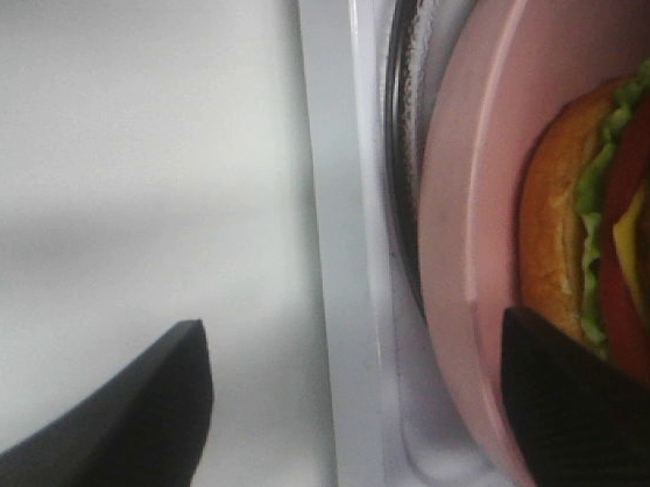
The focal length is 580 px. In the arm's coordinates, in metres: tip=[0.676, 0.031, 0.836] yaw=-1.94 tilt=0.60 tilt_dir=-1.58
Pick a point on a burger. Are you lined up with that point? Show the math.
Burger: at (628, 259)
Where the gripper would land, going straight down: (204, 280)
Error right in the picture ≈ 0.088 m
Error up in the picture ≈ 0.016 m
Picture right, in the arm's axes = (cos(yaw), sin(yaw)) = (cos(-1.94), sin(-1.94)) = (-0.361, -0.933)
Picture up, in the arm's axes = (-sin(yaw), cos(yaw)) = (0.933, -0.361)
Move = error right · picture right + error up · picture up = 0.088 · (-0.361, -0.933) + 0.016 · (0.933, -0.361) = (-0.017, -0.088) m
Goal = tip + move = (0.676, 0.031) + (-0.017, -0.088) = (0.659, -0.057) m
Distance to move = √((-0.017)² + (-0.088)²) = 0.090 m
Lined up (within 0.02 m)? 0.090 ≥ 0.02, so no
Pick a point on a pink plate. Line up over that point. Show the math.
Pink plate: at (465, 177)
Where the gripper would land, going straight down: (204, 280)
Error right in the picture ≈ 0.036 m
Error up in the picture ≈ 0.041 m
Picture right, in the arm's axes = (cos(yaw), sin(yaw)) = (cos(-1.94), sin(-1.94)) = (-0.361, -0.933)
Picture up, in the arm's axes = (-sin(yaw), cos(yaw)) = (0.933, -0.361)
Move = error right · picture right + error up · picture up = 0.036 · (-0.361, -0.933) + 0.041 · (0.933, -0.361) = (0.025, -0.048) m
Goal = tip + move = (0.676, 0.031) + (0.025, -0.048) = (0.701, -0.017) m
Distance to move = √(0.025² + (-0.048)²) = 0.054 m
Lined up to begin with (within 0.02 m)? 0.054 ≥ 0.02, so no
